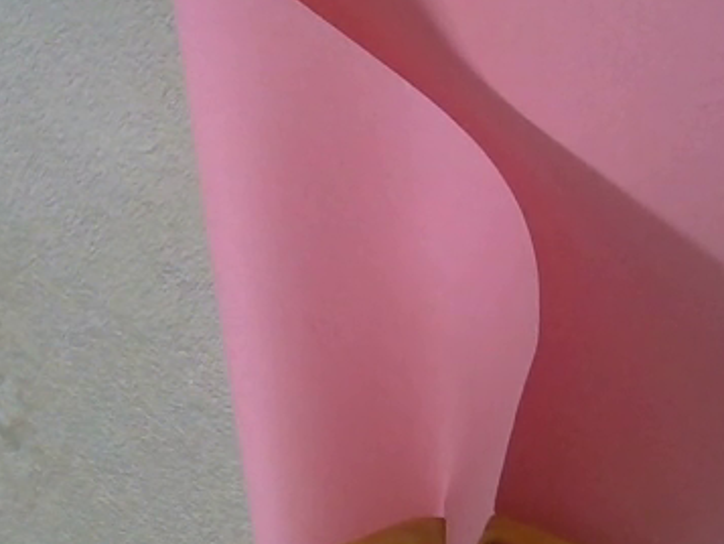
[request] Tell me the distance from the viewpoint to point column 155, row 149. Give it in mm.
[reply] 113 millimetres
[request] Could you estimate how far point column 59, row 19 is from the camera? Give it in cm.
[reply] 12 centimetres
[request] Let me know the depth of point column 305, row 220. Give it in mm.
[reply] 96 millimetres
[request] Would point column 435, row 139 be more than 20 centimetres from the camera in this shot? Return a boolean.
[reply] false
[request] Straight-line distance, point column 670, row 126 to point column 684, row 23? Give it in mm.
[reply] 10 millimetres
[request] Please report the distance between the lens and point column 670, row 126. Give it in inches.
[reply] 3 inches
